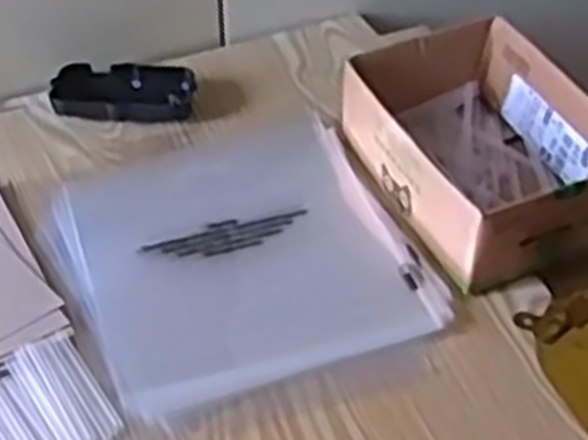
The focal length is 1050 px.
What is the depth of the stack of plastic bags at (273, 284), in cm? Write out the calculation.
Opposite edges: (111, 381), (441, 278)
Physical span ≈ 22.6 cm
Span in pixels = √((441 - 111)² + (381 - 278)²) = 346 px
Distance = focal length · physical span / span in pixels = 1050 · 22.6 / 346 = 68.6 cm
